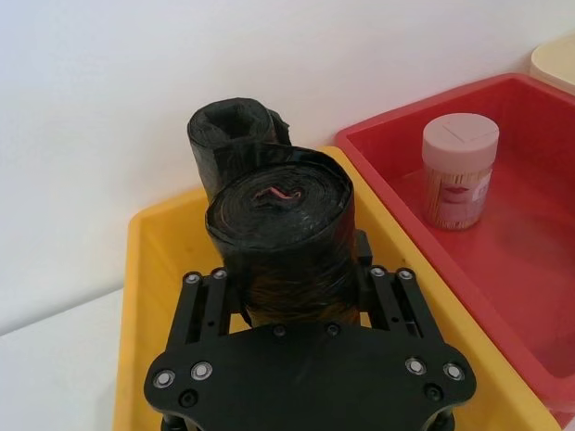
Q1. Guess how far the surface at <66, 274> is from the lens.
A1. I'd estimate 0.311 m.

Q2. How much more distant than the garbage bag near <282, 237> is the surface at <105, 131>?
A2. Something like 0.119 m.

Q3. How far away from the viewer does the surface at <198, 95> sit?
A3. 0.254 m from the camera.

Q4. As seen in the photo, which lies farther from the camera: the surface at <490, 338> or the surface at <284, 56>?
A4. The surface at <284, 56> is the farther one.

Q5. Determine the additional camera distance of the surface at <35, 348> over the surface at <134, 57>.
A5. It's 0.075 m deeper.

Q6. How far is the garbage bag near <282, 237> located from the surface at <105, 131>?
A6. Looks like 0.182 m.

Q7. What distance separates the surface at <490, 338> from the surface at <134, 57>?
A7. Best guess: 0.251 m.

